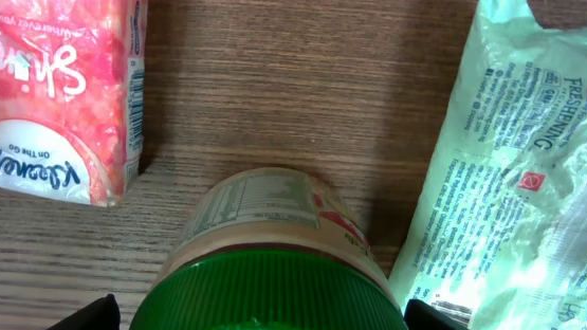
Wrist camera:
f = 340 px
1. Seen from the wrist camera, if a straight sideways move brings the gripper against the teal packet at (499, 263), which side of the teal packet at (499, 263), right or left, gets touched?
Left
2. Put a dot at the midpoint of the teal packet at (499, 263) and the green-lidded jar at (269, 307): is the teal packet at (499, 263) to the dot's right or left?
Right
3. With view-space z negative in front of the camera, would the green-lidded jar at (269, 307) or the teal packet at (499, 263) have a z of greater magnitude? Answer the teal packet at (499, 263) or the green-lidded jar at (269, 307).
The teal packet
